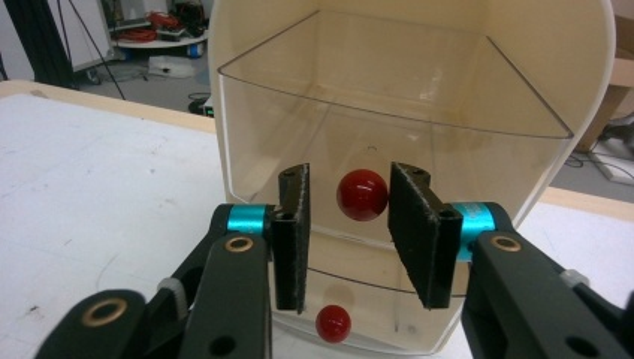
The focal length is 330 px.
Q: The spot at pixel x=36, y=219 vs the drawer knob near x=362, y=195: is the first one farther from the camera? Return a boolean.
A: True
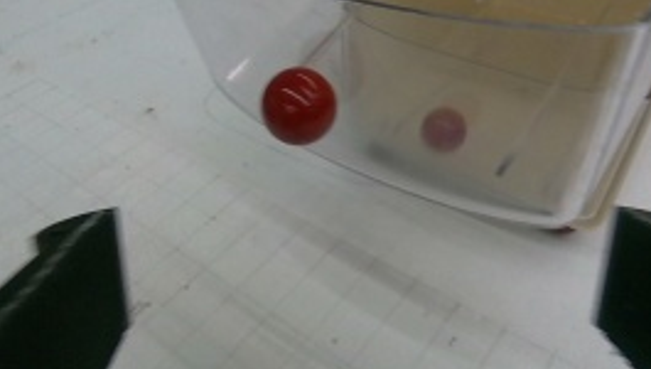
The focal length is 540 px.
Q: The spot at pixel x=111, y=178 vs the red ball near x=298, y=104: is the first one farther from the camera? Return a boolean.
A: True
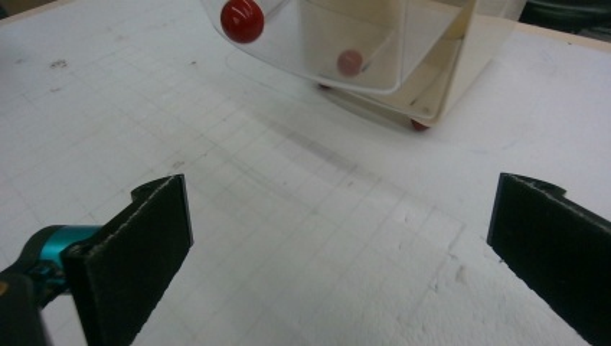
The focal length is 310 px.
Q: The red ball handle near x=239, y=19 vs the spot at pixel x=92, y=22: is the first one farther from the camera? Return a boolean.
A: False
